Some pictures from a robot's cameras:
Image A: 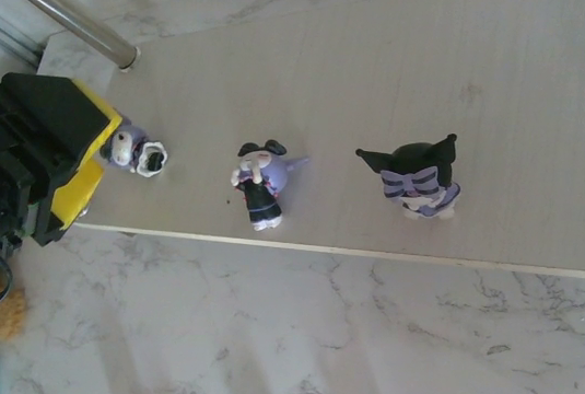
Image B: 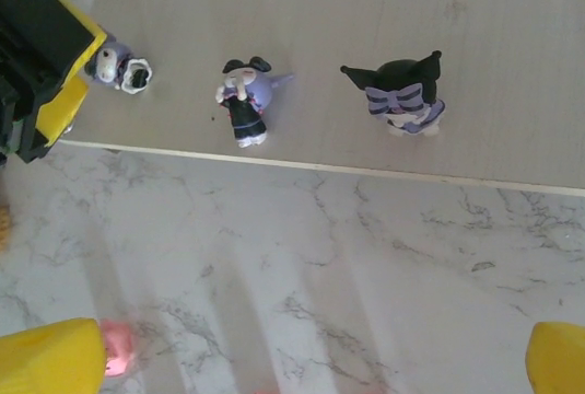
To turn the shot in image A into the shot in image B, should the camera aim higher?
No.
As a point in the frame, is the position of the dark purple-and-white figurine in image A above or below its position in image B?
Below.
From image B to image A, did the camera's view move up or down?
Up.
